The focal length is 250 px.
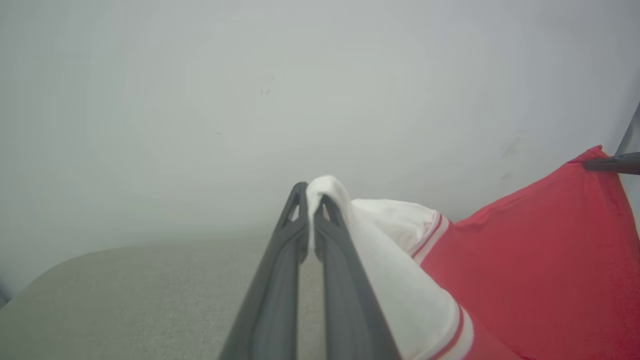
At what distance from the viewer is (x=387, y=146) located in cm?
63.9

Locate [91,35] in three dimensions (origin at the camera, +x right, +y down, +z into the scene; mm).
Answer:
(-452, -269, 452)

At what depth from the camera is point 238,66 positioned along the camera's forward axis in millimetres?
518

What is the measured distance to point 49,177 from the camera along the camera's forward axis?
53.4 cm

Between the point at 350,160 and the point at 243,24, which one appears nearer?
the point at 243,24

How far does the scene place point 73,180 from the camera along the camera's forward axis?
54.5 cm

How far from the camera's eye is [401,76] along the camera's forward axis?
58.3cm

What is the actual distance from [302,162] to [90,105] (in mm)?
475

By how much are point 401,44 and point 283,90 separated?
11.58 inches

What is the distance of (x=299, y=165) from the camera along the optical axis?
0.617 meters

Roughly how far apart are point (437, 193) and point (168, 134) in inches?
28.66

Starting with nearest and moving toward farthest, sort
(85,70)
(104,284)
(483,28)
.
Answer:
(104,284) → (85,70) → (483,28)

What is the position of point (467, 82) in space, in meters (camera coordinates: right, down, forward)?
(0.375, -0.230, 0.613)

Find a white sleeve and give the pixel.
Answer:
(325, 187)

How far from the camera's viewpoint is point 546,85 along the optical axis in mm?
653

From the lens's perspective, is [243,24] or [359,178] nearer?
[243,24]

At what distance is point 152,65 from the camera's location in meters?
0.490

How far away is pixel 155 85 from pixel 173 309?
1.464ft
